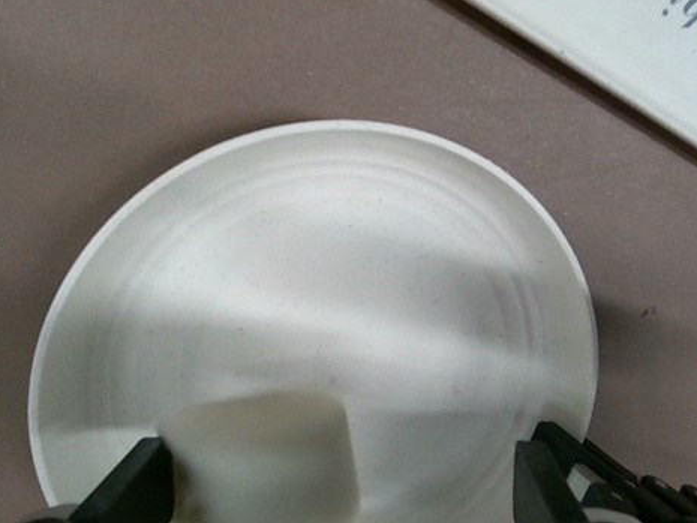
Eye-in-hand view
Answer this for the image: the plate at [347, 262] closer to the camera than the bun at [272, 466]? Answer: No
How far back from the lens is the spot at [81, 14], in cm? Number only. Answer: 17.7
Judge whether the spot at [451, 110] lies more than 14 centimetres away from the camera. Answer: Yes
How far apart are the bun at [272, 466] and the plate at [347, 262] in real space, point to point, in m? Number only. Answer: 0.076
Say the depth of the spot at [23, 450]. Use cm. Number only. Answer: 20.8
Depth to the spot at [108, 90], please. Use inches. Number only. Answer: 7.2
